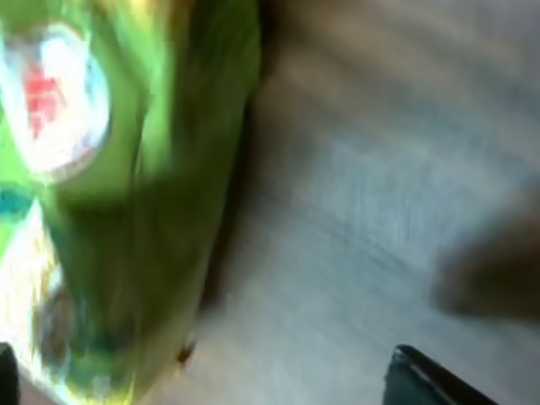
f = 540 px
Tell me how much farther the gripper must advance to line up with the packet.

0.011 m

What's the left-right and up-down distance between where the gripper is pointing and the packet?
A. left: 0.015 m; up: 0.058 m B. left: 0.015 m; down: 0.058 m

A

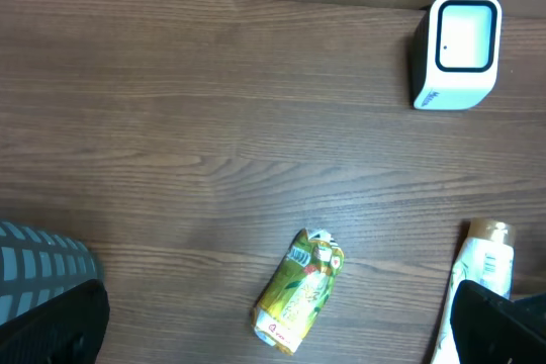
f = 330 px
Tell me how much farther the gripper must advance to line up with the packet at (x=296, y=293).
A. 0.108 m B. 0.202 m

B

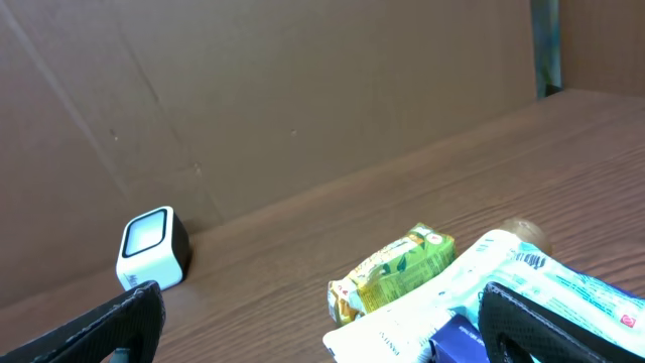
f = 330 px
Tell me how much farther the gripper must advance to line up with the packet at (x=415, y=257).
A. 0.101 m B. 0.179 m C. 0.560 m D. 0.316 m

B

